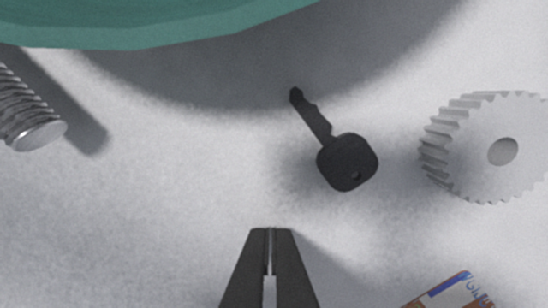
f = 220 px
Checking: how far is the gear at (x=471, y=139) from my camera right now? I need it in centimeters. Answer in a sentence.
The camera sees the gear at (x=471, y=139) at a depth of 7.4 centimeters.

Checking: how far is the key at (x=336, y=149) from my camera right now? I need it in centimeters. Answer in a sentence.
The camera sees the key at (x=336, y=149) at a depth of 8.6 centimeters.

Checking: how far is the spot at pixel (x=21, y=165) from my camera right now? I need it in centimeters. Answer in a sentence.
The camera sees the spot at pixel (x=21, y=165) at a depth of 9.1 centimeters.

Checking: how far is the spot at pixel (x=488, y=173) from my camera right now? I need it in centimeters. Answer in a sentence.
The camera sees the spot at pixel (x=488, y=173) at a depth of 7.7 centimeters.

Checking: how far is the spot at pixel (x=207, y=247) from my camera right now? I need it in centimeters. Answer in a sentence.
The camera sees the spot at pixel (x=207, y=247) at a depth of 10.1 centimeters.

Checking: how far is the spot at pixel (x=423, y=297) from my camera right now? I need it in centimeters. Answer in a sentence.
The camera sees the spot at pixel (x=423, y=297) at a depth of 10.8 centimeters.

